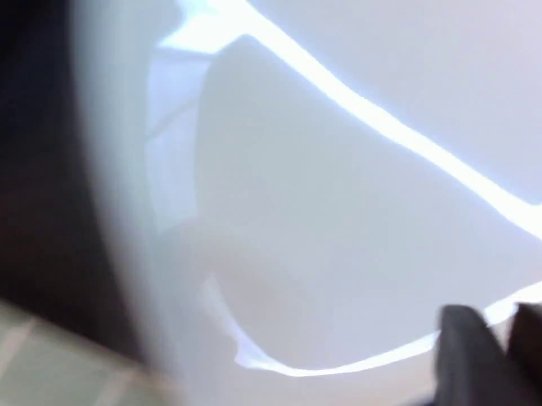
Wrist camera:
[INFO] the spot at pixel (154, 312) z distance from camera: 22 centimetres
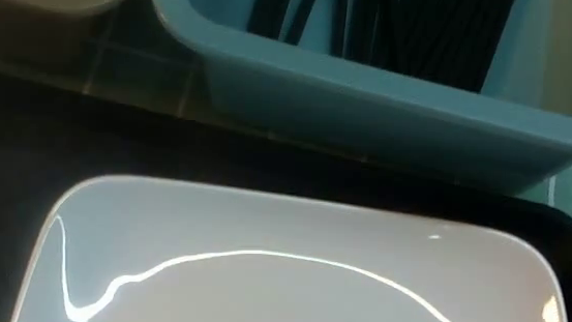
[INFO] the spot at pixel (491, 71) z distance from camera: 51 centimetres
